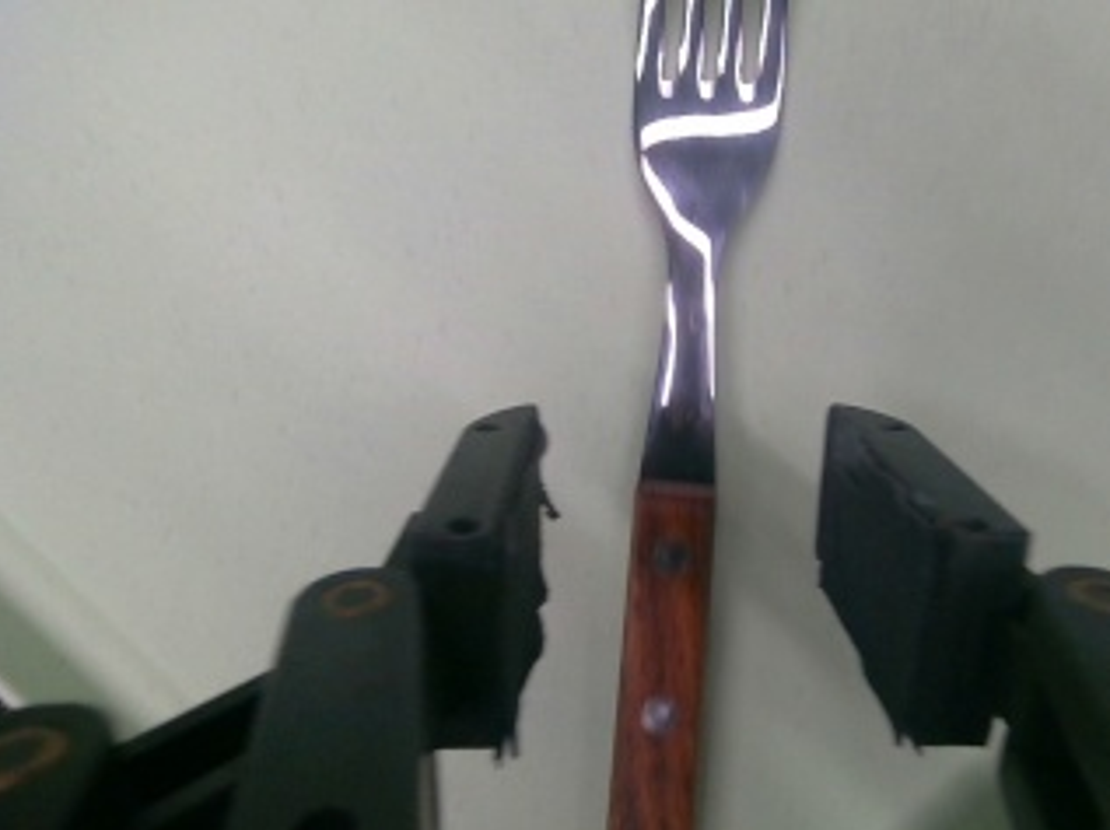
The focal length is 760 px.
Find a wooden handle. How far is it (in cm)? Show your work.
Position in the image: (660, 702)
Opposite edges: (626, 660), (703, 665)
Size in the image = √((703 - 626)² + (665 - 660)²) = 77 px
Real size ≈ 1.1 cm
Depth = focal length · real size / size in the image = 760 · 1.1 / 77 = 10.9 cm
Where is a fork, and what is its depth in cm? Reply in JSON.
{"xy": [705, 113], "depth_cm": 12.6}
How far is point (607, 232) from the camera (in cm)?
13.2
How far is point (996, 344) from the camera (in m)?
0.125
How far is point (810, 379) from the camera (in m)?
0.130
